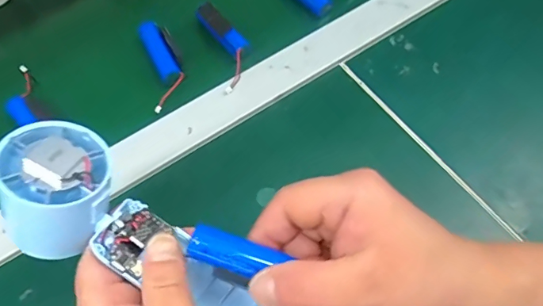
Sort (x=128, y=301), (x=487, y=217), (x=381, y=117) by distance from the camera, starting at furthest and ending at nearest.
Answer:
1. (x=381, y=117)
2. (x=487, y=217)
3. (x=128, y=301)

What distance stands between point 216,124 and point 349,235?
0.197 m

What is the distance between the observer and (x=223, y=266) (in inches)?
8.97

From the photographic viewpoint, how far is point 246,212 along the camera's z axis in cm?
35.3

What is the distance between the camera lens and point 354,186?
0.734 ft

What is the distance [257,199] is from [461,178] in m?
0.159

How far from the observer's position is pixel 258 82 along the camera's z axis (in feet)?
1.328

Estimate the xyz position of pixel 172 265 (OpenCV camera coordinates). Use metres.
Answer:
(-0.048, 0.055, 0.224)

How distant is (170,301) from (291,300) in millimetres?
56

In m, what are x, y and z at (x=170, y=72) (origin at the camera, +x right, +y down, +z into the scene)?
(-0.087, -0.069, 0.403)

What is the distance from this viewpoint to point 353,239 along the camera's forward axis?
215 mm

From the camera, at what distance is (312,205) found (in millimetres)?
225

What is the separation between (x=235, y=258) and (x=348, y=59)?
248 millimetres

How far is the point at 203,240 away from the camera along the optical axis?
0.754 feet

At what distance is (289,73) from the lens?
409 mm

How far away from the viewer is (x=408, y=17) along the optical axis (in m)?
0.447

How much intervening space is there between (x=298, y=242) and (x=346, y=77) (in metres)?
0.208

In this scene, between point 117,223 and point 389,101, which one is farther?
point 389,101

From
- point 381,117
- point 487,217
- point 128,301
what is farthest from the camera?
point 381,117

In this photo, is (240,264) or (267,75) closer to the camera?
(240,264)

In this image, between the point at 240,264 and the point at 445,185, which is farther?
the point at 445,185

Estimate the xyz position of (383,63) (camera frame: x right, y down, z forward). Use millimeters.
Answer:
(99, -79, 418)
